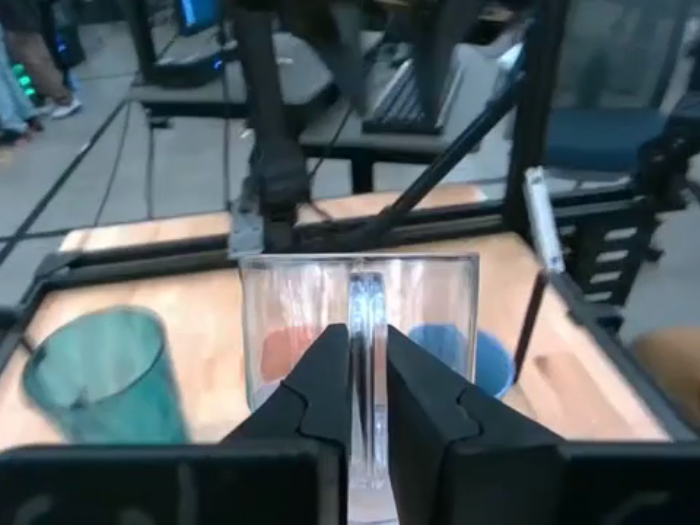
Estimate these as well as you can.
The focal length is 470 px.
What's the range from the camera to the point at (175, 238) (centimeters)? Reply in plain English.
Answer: The depth of the point at (175, 238) is 78.9 cm.
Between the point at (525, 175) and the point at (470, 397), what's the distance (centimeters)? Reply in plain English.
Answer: The vector from the point at (525, 175) to the point at (470, 397) has a length of 69.9 cm.
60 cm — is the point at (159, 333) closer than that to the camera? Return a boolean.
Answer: True
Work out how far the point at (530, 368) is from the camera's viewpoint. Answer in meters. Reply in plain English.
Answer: The camera is separated from the point at (530, 368) by 0.539 m.
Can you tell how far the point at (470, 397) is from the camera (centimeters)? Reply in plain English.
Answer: Measured from the camera, the point at (470, 397) is 7.1 cm away.
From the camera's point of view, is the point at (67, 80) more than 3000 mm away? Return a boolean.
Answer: True
